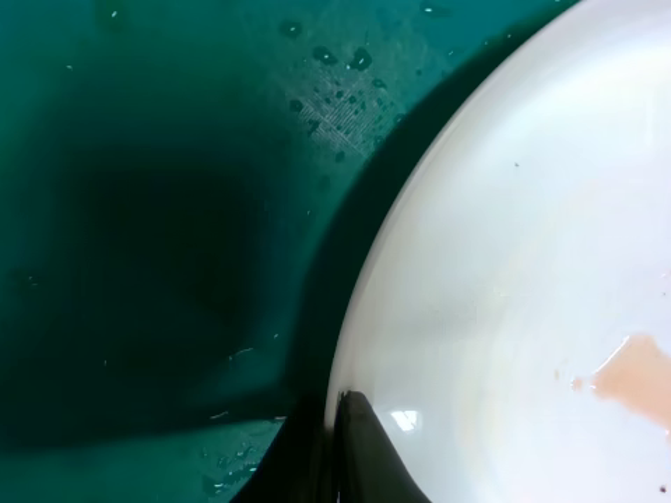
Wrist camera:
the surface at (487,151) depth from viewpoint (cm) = 9.4
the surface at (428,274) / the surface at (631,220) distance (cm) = 5.1
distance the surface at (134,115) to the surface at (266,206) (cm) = 2.9
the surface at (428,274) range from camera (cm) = 9.7
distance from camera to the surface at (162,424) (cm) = 9.7
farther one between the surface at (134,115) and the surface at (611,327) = surface at (611,327)
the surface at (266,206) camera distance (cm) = 9.2
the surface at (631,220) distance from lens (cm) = 10.5
